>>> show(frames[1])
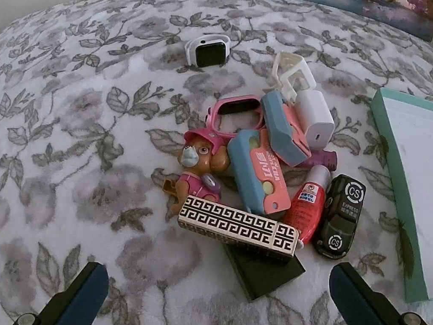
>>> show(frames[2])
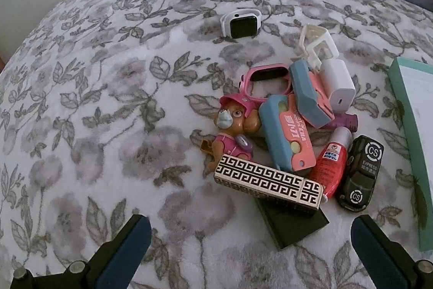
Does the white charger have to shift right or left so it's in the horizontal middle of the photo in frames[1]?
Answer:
Left.
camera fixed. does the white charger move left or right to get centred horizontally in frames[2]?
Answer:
Left.
